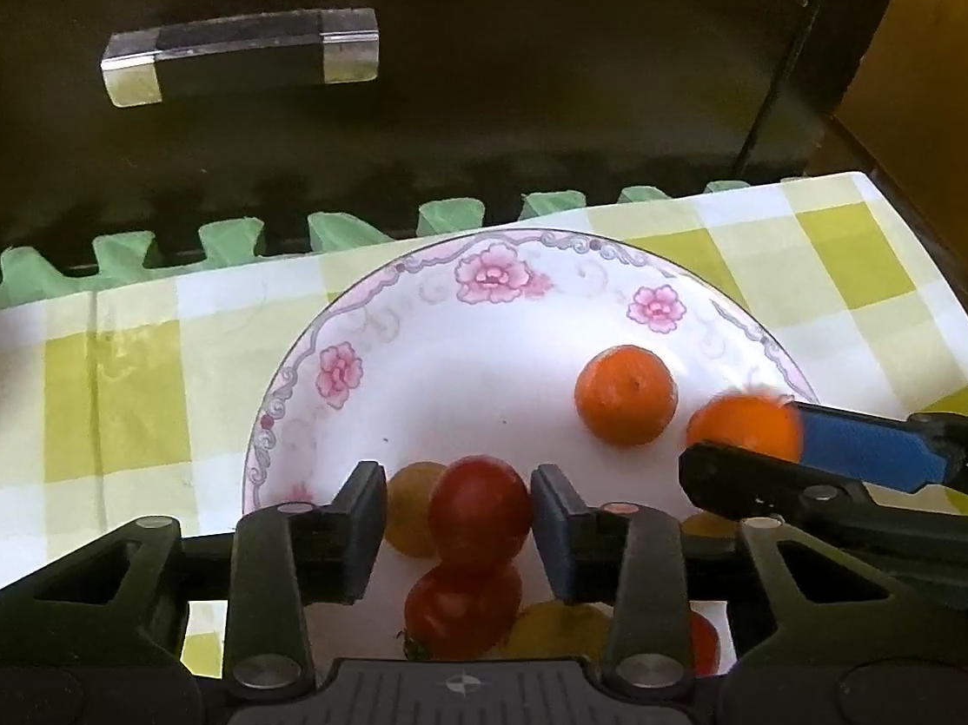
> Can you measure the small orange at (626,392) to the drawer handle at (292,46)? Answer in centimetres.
roughly 15.1 centimetres
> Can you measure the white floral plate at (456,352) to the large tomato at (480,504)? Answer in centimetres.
roughly 8.0 centimetres
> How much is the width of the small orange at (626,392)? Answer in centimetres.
roughly 3.2 centimetres
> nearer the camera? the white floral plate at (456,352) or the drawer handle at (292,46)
the drawer handle
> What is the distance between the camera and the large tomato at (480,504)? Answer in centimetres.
roughly 14.7 centimetres
